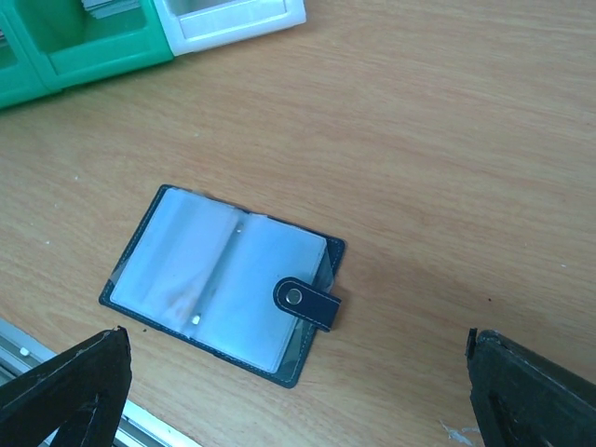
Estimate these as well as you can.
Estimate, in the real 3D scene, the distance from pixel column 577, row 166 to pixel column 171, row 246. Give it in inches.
Looks like 11.5in.
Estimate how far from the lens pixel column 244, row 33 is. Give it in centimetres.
Around 31.4cm.
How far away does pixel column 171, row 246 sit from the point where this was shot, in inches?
I'd estimate 10.6in.
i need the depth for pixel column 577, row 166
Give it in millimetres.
Depth: 250mm.
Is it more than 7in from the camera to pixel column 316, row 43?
yes
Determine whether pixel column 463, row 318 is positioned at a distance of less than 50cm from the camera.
yes
